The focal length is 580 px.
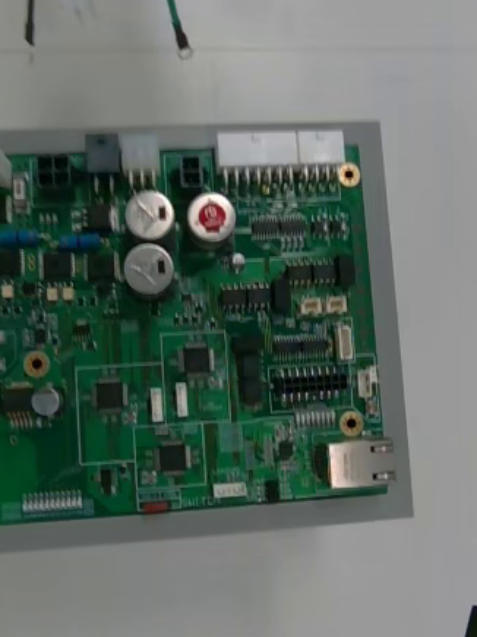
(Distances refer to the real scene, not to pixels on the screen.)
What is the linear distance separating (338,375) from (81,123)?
26.0 centimetres

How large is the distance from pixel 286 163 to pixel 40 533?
0.17m

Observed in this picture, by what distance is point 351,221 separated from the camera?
235mm

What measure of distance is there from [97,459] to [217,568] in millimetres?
172

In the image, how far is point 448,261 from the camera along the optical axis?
0.40 meters

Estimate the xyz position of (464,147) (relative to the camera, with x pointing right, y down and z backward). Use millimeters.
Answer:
(157, -119, -410)

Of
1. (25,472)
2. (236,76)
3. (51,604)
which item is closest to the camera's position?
(25,472)

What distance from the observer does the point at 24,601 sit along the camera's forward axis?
1.089 feet

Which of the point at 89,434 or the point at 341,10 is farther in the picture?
the point at 341,10

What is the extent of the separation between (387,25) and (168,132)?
0.882 ft

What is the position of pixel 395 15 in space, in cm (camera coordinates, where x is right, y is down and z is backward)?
(11.1, -21.5, -42.0)

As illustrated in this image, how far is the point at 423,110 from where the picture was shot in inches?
16.17

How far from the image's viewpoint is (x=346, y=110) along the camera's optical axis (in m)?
0.40

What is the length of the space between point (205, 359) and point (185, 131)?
3.53 inches

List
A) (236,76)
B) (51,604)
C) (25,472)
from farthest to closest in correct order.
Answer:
(236,76), (51,604), (25,472)

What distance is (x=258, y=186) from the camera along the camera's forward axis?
22.6 centimetres

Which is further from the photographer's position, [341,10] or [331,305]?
[341,10]

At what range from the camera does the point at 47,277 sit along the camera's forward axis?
0.22m

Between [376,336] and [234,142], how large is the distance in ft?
0.30

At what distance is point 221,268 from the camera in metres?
0.23

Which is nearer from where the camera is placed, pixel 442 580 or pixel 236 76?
pixel 442 580

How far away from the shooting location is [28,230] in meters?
0.22

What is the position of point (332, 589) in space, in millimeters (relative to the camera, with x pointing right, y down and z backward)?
(59, 169, -353)
